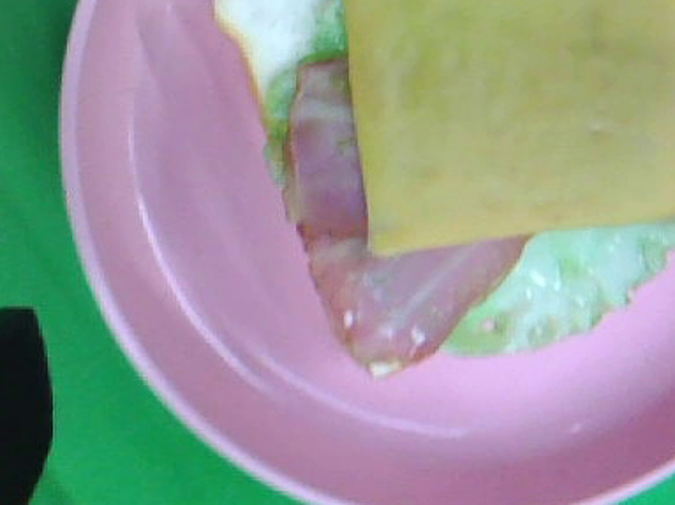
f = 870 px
Q1. In the tool frame, what's the up-or-down component of the offset to the sandwich at (513, 87) from the tool axis?
A1. 0.8cm up.

Q2. In the approach direction, what's the distance between the fingertips and the sandwich at (513, 87)?
A2. 10.3cm.

Q3. Horizontal alignment with the sandwich at (513, 87) requires moving which way, left or right?
A3. Right.

